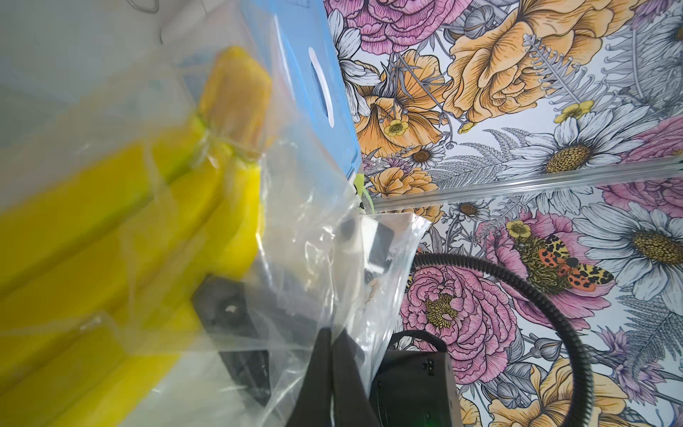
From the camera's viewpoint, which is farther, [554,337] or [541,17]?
[554,337]

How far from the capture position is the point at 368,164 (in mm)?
819

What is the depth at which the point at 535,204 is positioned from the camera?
779 millimetres

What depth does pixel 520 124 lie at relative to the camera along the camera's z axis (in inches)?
24.76

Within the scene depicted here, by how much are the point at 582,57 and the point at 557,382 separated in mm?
702

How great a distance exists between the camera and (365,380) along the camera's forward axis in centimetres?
17.1

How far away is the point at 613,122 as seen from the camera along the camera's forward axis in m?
0.60

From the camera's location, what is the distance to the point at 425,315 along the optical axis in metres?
0.77

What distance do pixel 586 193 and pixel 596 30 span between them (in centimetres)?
49.2

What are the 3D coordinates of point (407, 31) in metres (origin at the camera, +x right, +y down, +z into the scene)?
(0.145, -0.323, 0.470)

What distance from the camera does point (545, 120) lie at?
61.1 centimetres

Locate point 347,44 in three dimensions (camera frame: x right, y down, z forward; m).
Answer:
(0.027, -0.319, 0.503)

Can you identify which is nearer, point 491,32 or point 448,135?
point 491,32

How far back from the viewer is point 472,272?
2.532 feet

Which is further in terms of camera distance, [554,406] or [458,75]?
[554,406]

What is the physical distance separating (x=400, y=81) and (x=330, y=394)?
60.9 centimetres

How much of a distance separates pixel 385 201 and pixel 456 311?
1.435 ft
